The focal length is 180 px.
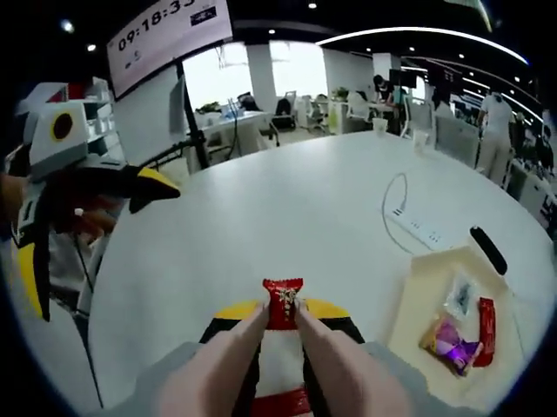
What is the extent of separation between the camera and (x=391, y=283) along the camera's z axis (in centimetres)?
18.4

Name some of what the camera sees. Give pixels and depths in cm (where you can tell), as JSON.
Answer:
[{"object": "purple wrapped sweet", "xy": [452, 347]}, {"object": "red wrapped candy", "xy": [284, 304], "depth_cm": 11.6}, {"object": "cream container", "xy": [426, 287], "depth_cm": 15.8}, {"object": "red wrapped bar", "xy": [486, 326]}, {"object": "white power strip", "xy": [418, 227], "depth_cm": 24.9}, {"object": "clear packet", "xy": [459, 294]}]

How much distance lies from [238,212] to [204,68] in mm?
4731

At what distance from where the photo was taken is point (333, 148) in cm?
58.5

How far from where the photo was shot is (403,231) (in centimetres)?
24.8

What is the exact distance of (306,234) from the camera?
0.274 meters

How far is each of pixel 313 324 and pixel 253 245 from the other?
0.203 m

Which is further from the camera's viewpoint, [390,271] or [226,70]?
[226,70]

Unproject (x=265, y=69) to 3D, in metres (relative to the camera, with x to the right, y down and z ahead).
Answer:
(-0.429, -3.725, 3.598)

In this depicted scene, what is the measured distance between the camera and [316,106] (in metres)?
3.818

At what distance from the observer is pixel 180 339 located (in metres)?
0.152

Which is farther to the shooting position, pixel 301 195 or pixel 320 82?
pixel 320 82

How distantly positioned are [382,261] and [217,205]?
321 mm

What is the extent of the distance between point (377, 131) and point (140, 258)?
947 mm

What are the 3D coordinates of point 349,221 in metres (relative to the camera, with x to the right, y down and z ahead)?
(0.109, 0.010, 0.285)

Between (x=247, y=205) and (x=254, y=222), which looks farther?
(x=247, y=205)

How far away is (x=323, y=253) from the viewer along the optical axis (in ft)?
0.789

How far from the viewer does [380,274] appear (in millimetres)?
197
